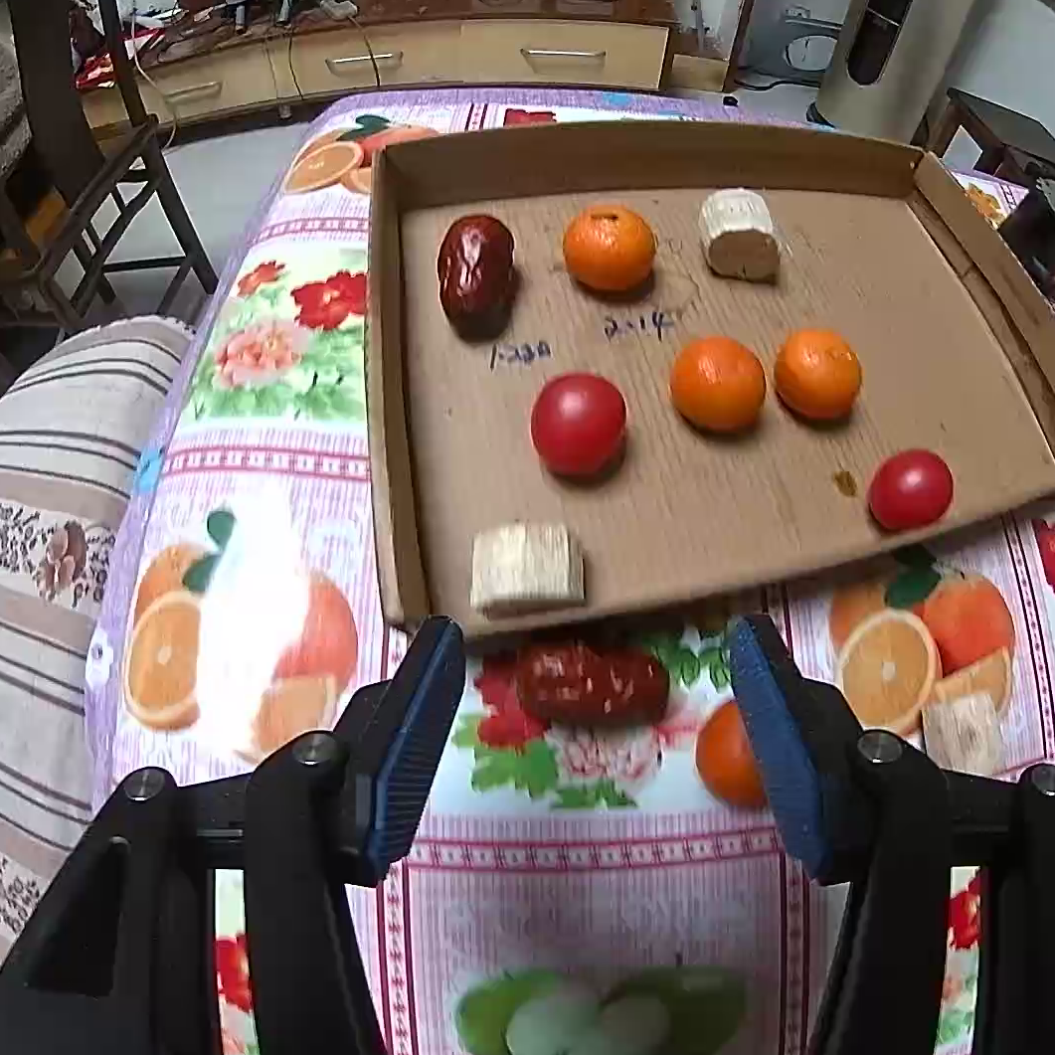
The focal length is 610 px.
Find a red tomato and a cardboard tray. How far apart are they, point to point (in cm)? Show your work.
Red tomato: at (579, 414), depth ≈ 18.7 cm
Cardboard tray: at (971, 368), depth ≈ 25.5 cm
Offset in the image plane ≈ 19.2 cm
Depth offset = 25.5 - 18.7 = 6.8 cm
Distance = √(offset in the image plane² + depth offset²) = √(19.2² + 6.8²) = 20.4 cm
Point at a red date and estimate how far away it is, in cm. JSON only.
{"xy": [563, 682], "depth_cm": 15.7}
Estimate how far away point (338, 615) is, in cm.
17.6
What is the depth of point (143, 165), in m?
0.859
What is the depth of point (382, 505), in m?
0.155
